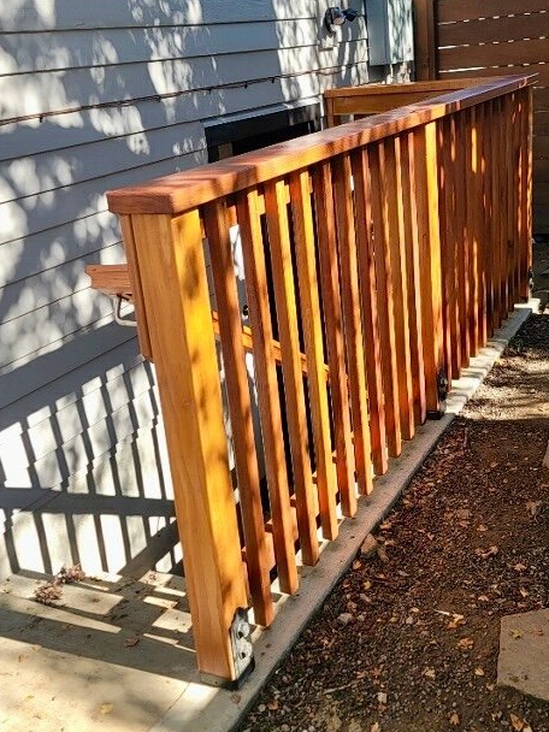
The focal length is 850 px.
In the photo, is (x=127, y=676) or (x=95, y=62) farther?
(x=95, y=62)

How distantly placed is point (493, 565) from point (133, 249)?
5.20 feet

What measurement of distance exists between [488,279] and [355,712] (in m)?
2.72

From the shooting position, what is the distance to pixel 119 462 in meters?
3.94

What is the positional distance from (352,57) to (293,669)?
494cm

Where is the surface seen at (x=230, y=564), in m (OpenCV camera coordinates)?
(-0.11, 0.48, 2.08)

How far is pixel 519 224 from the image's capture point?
4809 mm

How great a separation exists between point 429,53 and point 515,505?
521 centimetres

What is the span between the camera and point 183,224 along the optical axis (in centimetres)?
179

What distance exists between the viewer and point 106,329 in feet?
12.3

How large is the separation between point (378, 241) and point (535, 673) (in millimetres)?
1444

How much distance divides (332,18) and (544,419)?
3352 millimetres

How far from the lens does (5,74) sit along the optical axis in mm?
3081

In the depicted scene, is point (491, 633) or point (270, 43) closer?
point (491, 633)

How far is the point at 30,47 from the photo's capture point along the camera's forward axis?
10.5 feet

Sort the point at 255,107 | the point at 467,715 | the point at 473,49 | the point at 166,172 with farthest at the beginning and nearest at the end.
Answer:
the point at 473,49, the point at 255,107, the point at 166,172, the point at 467,715

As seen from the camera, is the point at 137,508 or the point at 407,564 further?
the point at 137,508

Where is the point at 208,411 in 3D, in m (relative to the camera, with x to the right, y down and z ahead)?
(-0.15, 0.10, 1.94)

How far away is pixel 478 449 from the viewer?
11.2 feet

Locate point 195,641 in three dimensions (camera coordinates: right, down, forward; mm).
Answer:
(-197, 691, 2160)

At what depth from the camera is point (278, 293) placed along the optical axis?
2.30m

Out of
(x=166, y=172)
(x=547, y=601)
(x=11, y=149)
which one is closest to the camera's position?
(x=547, y=601)

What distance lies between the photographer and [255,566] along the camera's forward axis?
7.46 feet
